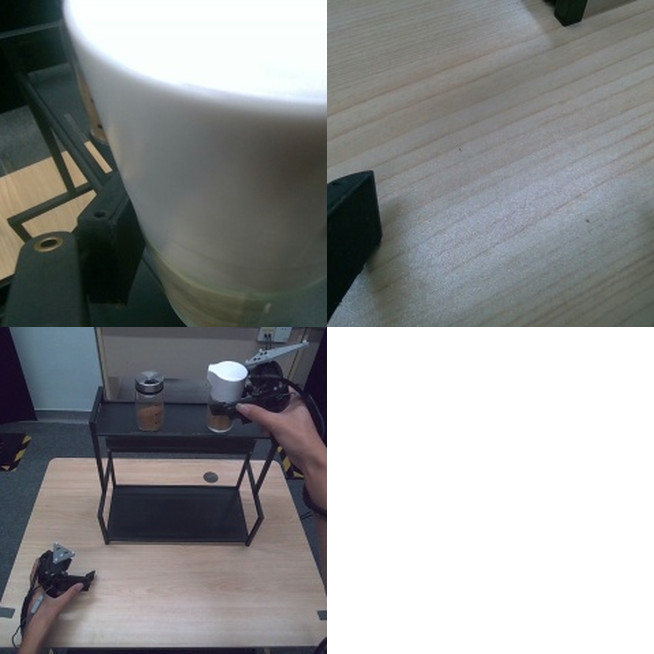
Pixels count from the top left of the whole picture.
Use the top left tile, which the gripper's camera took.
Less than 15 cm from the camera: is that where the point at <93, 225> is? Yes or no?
Yes
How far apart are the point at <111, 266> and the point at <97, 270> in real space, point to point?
0.4 cm
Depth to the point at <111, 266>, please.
7.7 cm
